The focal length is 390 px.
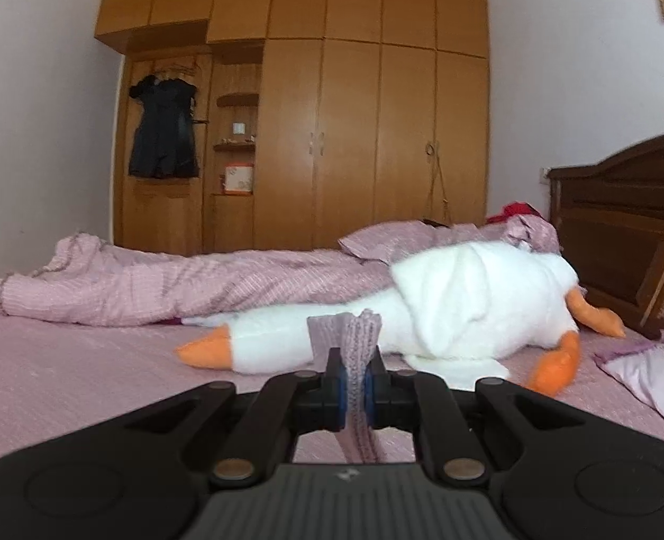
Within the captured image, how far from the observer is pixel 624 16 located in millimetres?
1031

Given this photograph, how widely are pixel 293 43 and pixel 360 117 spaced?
742mm

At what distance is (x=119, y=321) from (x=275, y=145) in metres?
2.041

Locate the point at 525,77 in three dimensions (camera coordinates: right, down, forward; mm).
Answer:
(1180, -1194, 2014)

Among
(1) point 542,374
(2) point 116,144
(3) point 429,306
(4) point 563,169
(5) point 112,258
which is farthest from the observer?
(2) point 116,144

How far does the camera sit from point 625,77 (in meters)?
1.127

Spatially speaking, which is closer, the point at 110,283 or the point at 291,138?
the point at 110,283

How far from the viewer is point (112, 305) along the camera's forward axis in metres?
0.849

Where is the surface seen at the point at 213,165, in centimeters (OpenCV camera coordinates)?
(-101.5, -88.0, 317.7)

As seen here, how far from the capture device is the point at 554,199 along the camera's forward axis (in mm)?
1697

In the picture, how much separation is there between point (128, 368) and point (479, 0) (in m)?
3.285

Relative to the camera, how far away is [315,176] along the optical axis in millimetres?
2670

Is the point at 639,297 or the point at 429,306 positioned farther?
the point at 639,297

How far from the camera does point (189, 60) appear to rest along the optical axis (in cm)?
302.1

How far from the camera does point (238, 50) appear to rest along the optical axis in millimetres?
2692

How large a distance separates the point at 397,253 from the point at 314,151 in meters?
1.663

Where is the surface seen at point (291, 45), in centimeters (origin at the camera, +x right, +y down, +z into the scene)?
(-30.5, -160.4, 249.2)

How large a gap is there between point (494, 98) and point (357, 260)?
6.796ft

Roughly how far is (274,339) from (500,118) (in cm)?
246.3

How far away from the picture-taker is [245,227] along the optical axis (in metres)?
2.826

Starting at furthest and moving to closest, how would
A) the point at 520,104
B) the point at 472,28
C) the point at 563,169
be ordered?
the point at 472,28 > the point at 520,104 > the point at 563,169

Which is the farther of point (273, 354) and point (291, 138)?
point (291, 138)

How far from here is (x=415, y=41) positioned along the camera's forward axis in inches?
98.17
